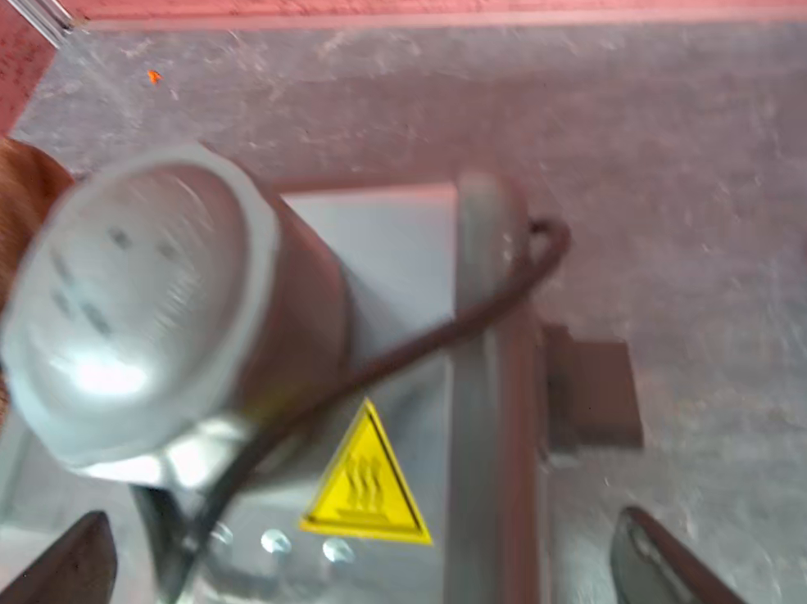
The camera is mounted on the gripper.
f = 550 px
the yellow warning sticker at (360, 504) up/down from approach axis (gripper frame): Down by 1.1 inches.
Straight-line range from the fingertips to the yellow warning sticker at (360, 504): 1.6 inches.
